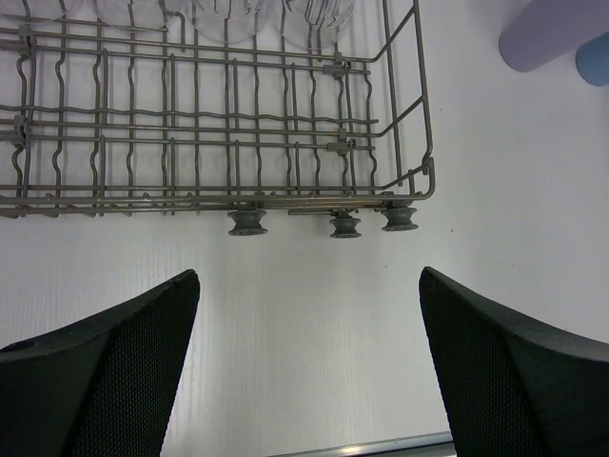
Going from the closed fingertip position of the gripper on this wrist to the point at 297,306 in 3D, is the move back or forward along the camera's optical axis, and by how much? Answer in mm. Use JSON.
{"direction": "forward", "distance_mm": 207}

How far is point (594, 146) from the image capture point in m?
0.460

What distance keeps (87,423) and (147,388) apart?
2.6 cm

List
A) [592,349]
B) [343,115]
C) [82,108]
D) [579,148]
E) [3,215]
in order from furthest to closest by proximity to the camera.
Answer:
1. [579,148]
2. [343,115]
3. [82,108]
4. [3,215]
5. [592,349]

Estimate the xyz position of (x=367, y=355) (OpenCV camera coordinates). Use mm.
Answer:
(57, 123, 365)

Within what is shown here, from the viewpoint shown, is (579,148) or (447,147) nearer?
(447,147)

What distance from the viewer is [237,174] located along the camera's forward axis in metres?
0.353

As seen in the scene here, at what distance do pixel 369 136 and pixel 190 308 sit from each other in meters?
0.299

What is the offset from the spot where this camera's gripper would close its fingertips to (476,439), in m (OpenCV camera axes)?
(0.044, 0.035, -0.055)

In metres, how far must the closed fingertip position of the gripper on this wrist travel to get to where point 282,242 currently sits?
0.213

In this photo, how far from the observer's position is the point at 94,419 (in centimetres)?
8.1

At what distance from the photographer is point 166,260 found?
33.5 centimetres

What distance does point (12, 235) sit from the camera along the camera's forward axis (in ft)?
1.018

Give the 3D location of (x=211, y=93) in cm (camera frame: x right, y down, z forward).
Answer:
(-9.5, -13.2, 36.0)

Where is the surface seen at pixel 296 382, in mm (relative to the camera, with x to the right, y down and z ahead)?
(-13, 142, 348)

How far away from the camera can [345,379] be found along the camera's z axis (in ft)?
1.174

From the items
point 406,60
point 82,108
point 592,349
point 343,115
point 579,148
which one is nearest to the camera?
point 592,349

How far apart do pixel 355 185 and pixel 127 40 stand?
0.256 metres

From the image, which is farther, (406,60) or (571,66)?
(571,66)

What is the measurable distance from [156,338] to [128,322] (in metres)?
0.017

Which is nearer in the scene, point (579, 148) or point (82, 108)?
point (82, 108)

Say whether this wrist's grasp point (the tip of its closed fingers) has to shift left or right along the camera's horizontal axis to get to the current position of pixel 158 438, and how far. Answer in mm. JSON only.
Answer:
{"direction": "left", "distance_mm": 44}

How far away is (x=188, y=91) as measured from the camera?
0.355 meters

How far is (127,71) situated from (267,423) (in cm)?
34.9

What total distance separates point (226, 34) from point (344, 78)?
0.418ft

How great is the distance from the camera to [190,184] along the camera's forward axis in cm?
34.4

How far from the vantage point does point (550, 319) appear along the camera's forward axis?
16.38 inches
